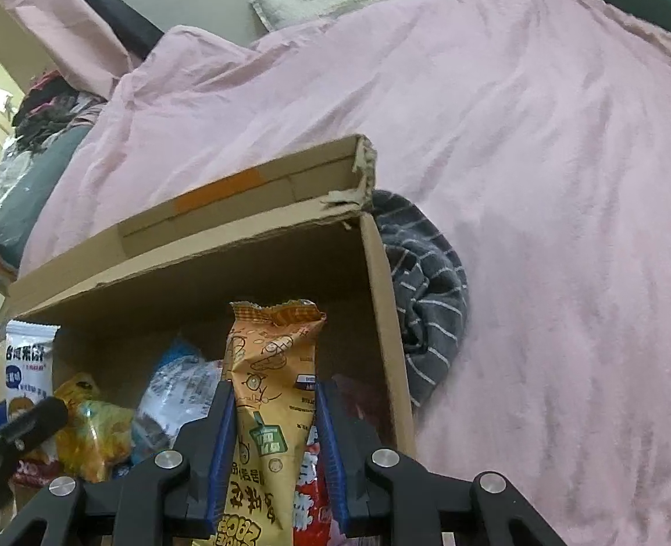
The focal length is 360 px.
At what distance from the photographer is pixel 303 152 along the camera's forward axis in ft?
1.040

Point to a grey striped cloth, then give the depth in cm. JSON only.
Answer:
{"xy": [431, 292], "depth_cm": 24.3}

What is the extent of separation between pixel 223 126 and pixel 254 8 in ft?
2.970

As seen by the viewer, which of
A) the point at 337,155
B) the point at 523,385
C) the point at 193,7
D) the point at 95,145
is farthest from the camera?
the point at 193,7

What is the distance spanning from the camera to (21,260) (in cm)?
38.7

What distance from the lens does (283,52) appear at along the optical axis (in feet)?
2.626

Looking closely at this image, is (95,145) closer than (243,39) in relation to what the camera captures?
Yes

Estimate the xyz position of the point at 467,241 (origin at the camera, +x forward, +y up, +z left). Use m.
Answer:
(0.297, 0.028, -0.115)

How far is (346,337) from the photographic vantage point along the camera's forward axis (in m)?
0.235

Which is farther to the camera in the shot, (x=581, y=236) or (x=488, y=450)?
(x=581, y=236)

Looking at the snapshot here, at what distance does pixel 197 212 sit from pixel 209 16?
1.307 m

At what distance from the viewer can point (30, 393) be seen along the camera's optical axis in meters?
0.129

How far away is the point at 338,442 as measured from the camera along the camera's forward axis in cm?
8.4

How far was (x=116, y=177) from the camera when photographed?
1.755ft

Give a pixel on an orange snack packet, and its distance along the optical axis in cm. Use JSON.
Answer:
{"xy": [271, 420], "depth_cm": 11.1}

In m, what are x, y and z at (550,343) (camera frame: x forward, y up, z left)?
(0.218, -0.045, -0.155)

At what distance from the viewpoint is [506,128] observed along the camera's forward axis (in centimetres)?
36.1

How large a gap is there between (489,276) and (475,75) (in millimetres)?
364

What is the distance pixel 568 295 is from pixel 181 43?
973mm

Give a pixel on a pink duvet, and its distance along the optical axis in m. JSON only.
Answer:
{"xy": [553, 176], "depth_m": 0.297}
